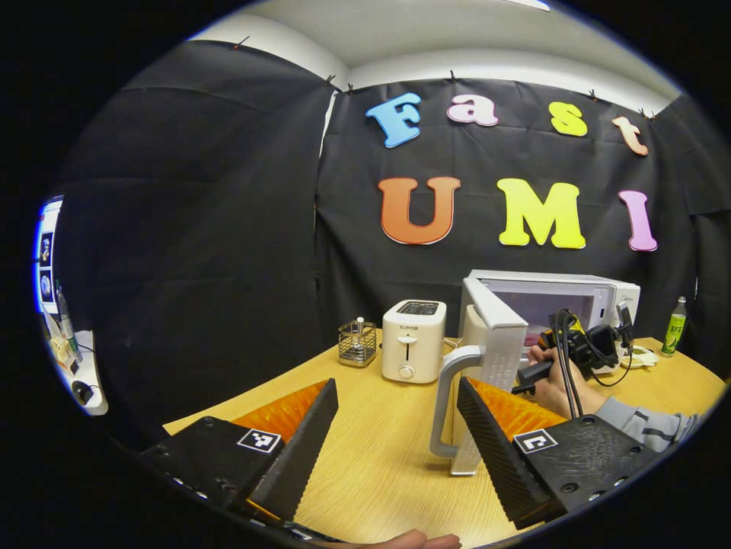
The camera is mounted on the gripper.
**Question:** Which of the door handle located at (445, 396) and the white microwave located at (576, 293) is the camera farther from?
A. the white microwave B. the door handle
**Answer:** A

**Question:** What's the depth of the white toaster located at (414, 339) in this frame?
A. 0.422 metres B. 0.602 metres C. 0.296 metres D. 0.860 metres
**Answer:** A

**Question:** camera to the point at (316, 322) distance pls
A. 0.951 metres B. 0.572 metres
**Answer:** A

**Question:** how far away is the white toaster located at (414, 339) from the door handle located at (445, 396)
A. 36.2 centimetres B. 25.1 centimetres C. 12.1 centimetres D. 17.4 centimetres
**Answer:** B

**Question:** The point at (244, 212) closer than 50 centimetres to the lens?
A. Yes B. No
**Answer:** B

